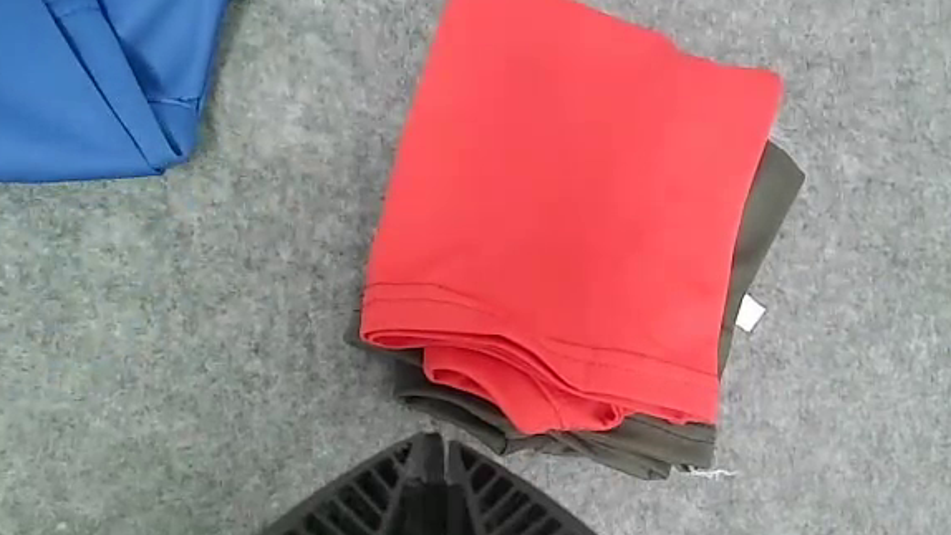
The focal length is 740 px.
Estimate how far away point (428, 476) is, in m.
0.123
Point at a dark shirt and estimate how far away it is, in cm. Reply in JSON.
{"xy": [759, 216], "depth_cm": 32.9}
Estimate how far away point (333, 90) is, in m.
0.298
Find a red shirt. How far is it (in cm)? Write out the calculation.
Pixel: (579, 219)
Opposite edges: (504, 452), (642, 28)
Span in the image = sqrt((642 - 504)^2 + (452 - 28)^2) = 446 px
Real span ≈ 18.6 cm
Distance from the camera = focal length * real span / span in the image = 740 * 18.6 / 446 = 30.9 cm
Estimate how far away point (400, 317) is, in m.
0.262
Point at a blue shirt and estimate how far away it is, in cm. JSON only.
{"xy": [65, 53], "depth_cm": 25.0}
